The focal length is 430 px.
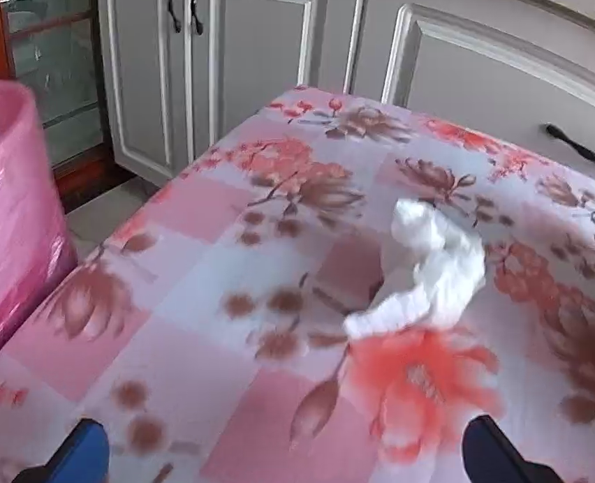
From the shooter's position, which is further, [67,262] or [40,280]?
[67,262]

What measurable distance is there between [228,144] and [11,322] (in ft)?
0.658

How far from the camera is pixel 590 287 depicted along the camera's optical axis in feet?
0.779

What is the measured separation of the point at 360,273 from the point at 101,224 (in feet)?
3.779

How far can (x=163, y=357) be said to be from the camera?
171 mm

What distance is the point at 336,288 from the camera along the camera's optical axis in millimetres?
212

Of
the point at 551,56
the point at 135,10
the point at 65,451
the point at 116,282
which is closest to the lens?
the point at 65,451

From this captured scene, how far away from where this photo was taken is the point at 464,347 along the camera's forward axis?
0.189 m

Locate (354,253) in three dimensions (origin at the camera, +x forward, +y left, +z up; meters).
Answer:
(0.234, -0.031, -0.006)

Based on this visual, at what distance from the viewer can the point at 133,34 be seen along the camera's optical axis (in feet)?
3.010

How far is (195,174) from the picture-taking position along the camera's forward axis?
0.283 m

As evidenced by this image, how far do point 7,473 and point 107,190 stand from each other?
134.4 cm

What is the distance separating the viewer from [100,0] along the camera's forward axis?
925 mm

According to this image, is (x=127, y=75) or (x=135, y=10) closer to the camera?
(x=135, y=10)

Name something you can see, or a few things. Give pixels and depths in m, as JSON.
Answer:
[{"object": "smaller crumpled tissue", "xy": [428, 276], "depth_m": 0.172}]

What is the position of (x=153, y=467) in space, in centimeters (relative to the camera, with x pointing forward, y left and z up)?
(13.3, 5.2, -8.0)

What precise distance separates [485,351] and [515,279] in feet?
0.216

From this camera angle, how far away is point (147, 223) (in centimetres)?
24.0
